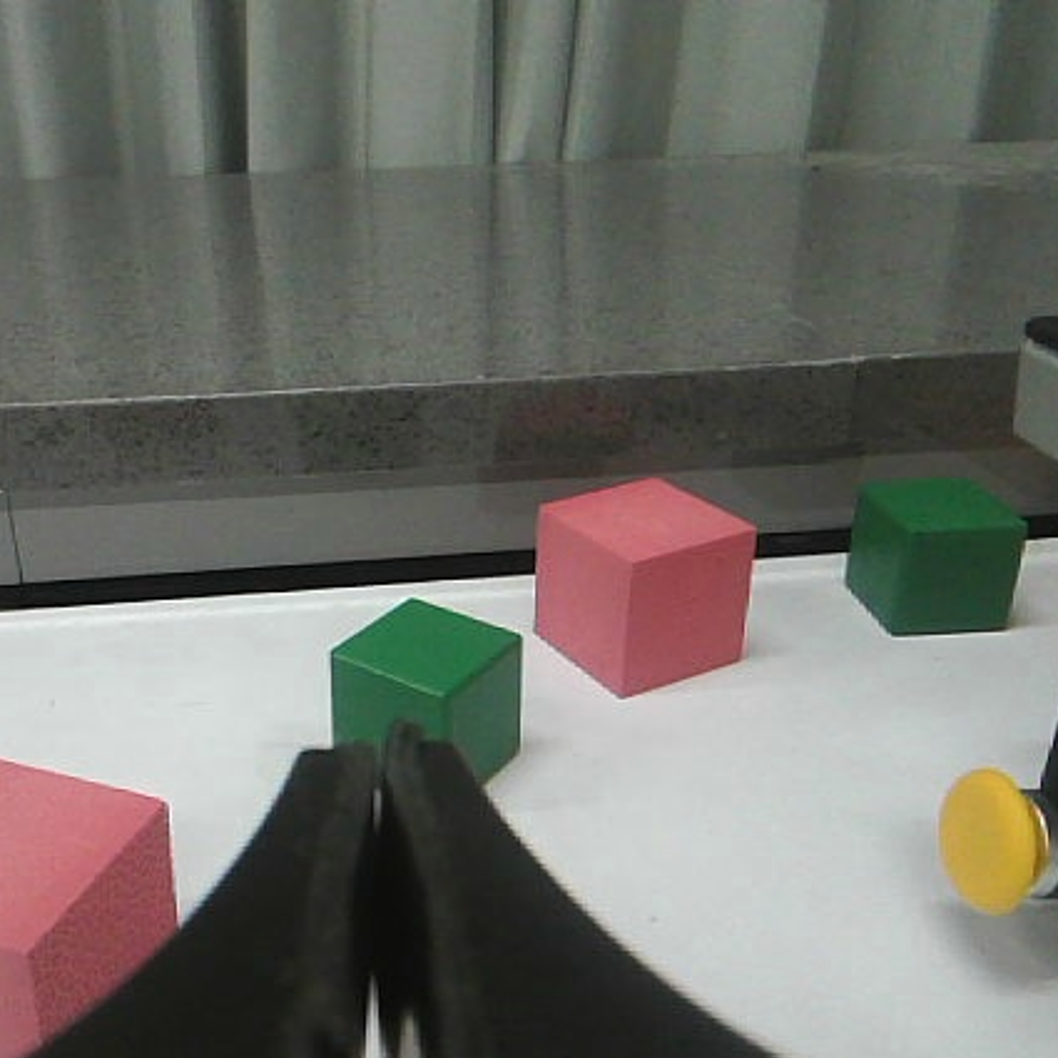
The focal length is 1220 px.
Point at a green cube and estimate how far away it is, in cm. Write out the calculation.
Pixel: (441, 670)
Edge pixels: (333, 660), (519, 706)
Span in the image = √((519 − 333)² + (706 − 660)²) = 192 px
Actual span ≈ 6.6 cm
Distance from the camera = focal length × actual span / span in the image = 1220 × 6.6 / 192 = 41.9 cm
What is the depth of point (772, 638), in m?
0.50
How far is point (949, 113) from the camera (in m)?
1.07
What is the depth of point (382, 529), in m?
0.55
